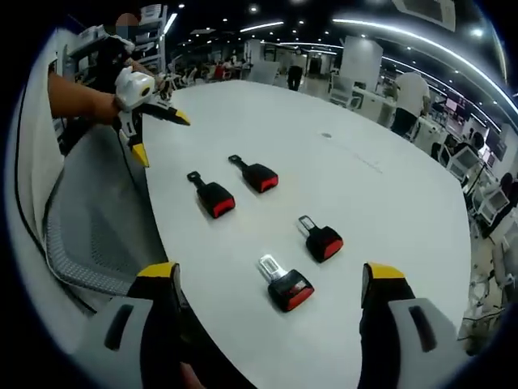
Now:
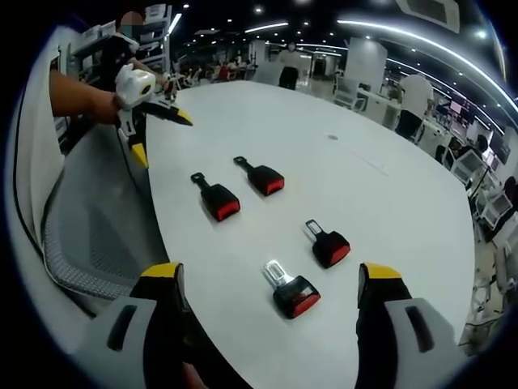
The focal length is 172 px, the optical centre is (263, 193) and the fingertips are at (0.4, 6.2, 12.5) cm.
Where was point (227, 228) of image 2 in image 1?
[222, 225]
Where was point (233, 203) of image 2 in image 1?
[228, 200]
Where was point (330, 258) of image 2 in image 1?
[323, 252]
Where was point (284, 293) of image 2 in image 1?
[278, 287]
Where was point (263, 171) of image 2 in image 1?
[257, 169]
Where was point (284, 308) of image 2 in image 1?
[279, 301]
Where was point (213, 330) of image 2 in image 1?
[211, 326]
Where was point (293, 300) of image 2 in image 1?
[287, 293]
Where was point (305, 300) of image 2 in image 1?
[299, 293]
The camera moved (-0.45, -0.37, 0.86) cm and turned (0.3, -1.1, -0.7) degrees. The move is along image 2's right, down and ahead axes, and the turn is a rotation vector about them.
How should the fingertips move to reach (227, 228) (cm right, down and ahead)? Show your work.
Same point in image 1: (222, 225)
Lens distortion: small
Without the rotation = (222, 225) rotated by (-0.3, 1.1, 0.7) degrees = (225, 225)
Parallax in y = 225 - 228 = -3 px, too small to triangulate
Depth ~ 29.3 cm
Right of the camera ~ -6.4 cm
Down from the camera ~ 6.0 cm
Offset = (right, down, depth) - fingertips = (-6.4, 6.0, 29.3) - (0.4, 6.2, 12.5) = (-6.8, -0.2, 16.8) cm
Between the fingers? no
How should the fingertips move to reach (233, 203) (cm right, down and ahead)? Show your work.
Same point in image 1: (228, 200)
Lens distortion: small
Without the rotation = (228, 200) rotated by (-0.3, 1.1, 0.7) degrees = (231, 200)
Parallax in y = 200 - 203 = -3 px, too small to triangulate
Depth ~ 30.1 cm
Right of the camera ~ -5.3 cm
Down from the camera ~ 1.6 cm
Offset = (right, down, depth) - fingertips = (-5.3, 1.6, 30.1) - (0.4, 6.2, 12.5) = (-5.7, -4.6, 17.6) cm
Between the fingers? no
